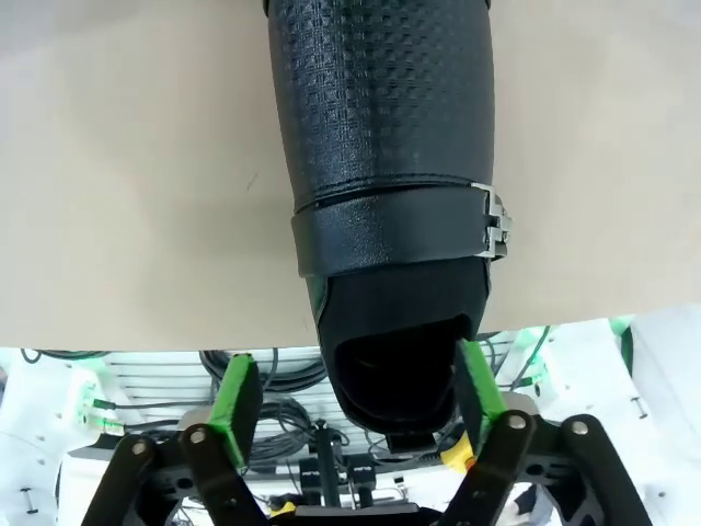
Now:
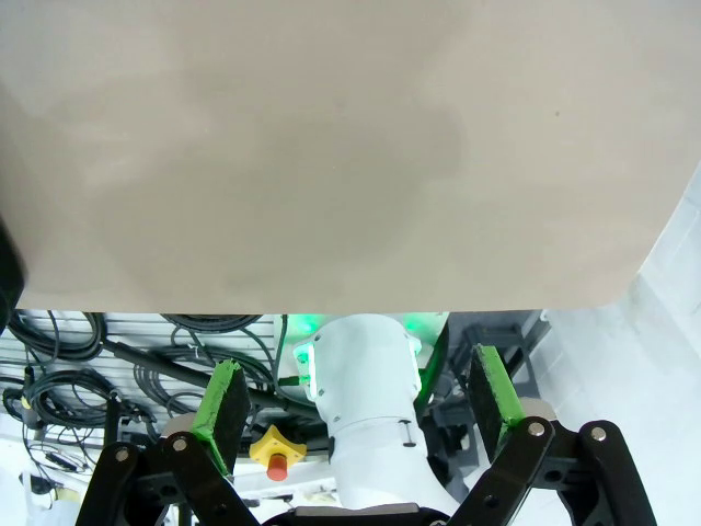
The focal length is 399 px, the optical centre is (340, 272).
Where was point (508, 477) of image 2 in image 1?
on the gripper
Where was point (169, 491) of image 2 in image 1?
on the gripper
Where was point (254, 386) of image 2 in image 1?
hidden
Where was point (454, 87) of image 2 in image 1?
out of view
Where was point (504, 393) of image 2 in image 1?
on the gripper
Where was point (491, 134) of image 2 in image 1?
out of view
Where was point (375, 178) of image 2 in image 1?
out of view
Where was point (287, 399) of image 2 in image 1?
hidden
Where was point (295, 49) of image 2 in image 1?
out of view
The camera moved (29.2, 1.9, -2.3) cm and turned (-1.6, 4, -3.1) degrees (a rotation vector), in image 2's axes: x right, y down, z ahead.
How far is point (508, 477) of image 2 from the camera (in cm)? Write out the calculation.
Match in image 1: it moves with the camera, so can't triangulate
Depth ≈ 7.2 cm
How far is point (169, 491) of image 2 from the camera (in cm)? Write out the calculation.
Match in image 1: it moves with the camera, so can't triangulate
Depth ≈ 8.7 cm
